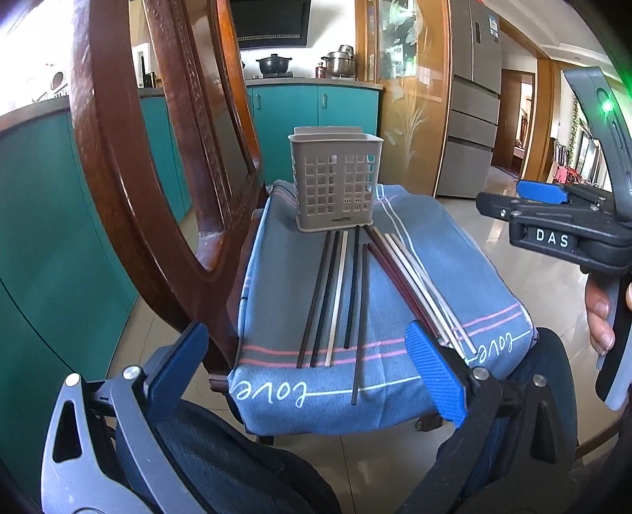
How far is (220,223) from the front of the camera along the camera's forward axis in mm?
220

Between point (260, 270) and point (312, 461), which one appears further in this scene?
point (312, 461)

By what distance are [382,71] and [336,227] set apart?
5.186ft

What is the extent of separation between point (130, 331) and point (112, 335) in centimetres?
9.1

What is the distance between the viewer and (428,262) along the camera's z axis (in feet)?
1.09

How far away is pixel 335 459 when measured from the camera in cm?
40.8

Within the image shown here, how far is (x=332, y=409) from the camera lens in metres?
0.18

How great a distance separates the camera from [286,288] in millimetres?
291

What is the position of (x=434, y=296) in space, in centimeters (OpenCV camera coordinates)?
(16.3, 5.4, 27.4)

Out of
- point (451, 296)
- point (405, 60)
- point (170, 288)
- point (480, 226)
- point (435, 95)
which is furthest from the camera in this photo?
point (480, 226)

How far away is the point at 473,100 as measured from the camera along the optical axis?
1.20 meters

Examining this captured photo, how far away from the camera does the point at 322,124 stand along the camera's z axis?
4.732 feet

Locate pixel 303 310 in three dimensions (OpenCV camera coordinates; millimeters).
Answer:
(-3, 63, 269)

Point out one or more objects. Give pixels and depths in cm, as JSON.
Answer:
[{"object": "grey slotted utensil basket", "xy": [336, 184], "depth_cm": 36.7}, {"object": "blue towel", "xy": [277, 285], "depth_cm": 29.1}]

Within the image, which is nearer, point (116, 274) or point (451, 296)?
point (451, 296)

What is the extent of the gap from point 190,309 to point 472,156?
2.08 metres

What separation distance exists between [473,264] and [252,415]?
1.192ft

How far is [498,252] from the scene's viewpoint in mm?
1170
